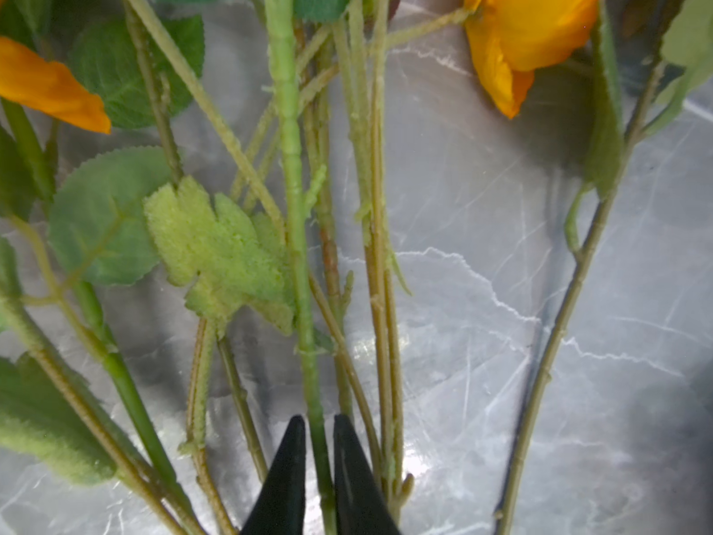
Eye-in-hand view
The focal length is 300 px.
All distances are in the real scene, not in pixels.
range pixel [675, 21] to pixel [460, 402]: 14 centimetres
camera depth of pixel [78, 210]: 8 centimetres
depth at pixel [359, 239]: 12 centimetres
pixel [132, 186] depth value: 9 centimetres
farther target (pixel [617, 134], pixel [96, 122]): pixel [617, 134]
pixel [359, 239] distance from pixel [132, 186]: 8 centimetres
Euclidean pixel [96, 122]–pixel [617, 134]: 17 centimetres
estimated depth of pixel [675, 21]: 11 centimetres
